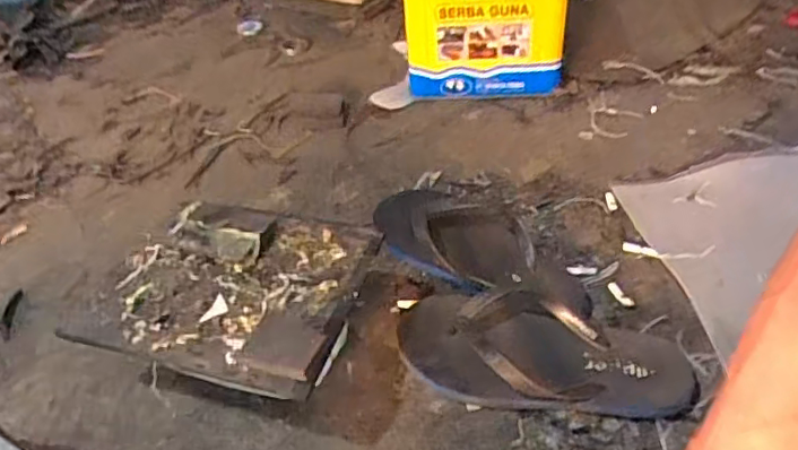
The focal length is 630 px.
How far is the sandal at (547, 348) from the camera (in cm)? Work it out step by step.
Edge pixels: (396, 332), (696, 396)
Physical size ≈ 28.5 cm
Size in the image = √((696 − 396)² + (396 − 332)²) = 307 px
Depth = focal length × physical size ÷ size in the image = 630 × 28.5 ÷ 307 = 58.5 cm
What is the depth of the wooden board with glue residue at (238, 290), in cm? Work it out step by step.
Edge pixels: (76, 312), (319, 382)
Physical size ≈ 22.1 cm
Size in the image = √((319 − 76)² + (382 − 312)²) = 253 px
Depth = focal length × physical size ÷ size in the image = 630 × 22.1 ÷ 253 = 55.0 cm
